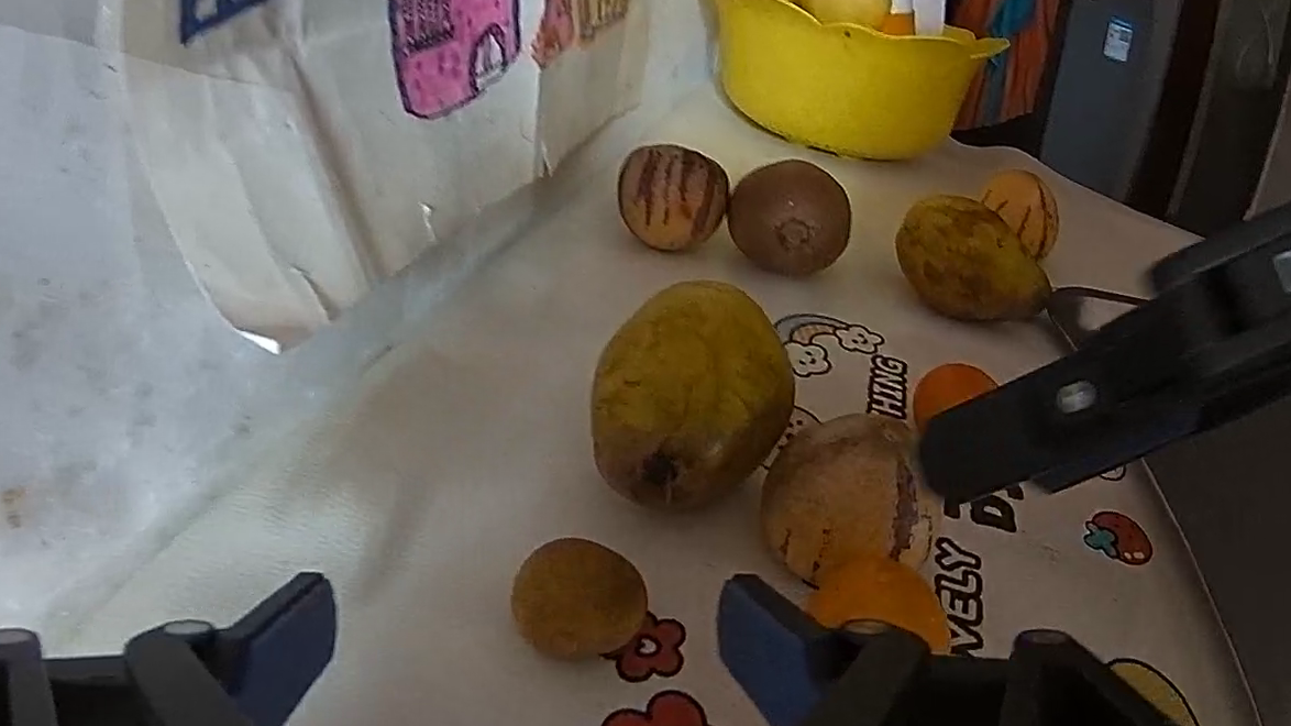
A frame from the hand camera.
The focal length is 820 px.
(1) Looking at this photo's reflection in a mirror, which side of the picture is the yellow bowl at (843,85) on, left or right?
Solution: Left.
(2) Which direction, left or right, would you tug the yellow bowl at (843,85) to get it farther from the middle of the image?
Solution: Right.
